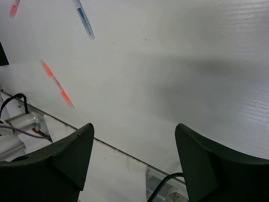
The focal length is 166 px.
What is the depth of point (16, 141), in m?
0.867
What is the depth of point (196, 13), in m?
0.185
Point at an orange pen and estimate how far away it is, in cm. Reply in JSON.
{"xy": [56, 83], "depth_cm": 42.6}
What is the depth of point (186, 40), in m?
0.202
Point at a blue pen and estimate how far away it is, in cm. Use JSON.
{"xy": [83, 17], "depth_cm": 28.8}
